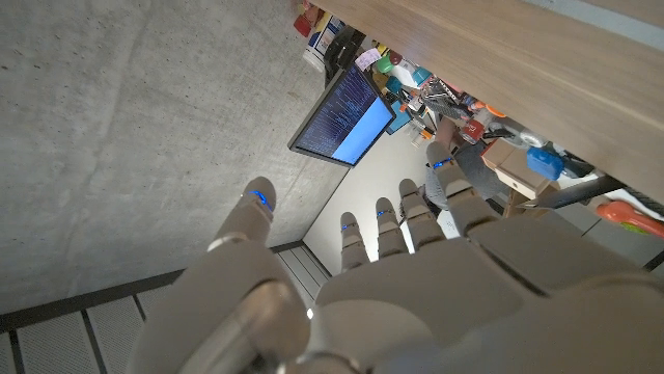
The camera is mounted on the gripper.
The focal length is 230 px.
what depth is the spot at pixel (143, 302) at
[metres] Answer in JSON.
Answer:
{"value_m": 1.265}
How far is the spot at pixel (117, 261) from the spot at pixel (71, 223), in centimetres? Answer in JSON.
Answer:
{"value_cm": 32.7}
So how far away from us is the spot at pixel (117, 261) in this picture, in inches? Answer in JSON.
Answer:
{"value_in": 45.2}
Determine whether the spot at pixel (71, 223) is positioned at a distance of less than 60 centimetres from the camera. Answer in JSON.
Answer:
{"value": false}
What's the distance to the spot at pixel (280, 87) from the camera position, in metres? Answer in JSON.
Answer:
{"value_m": 1.212}
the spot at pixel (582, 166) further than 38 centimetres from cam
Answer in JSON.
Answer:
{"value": true}
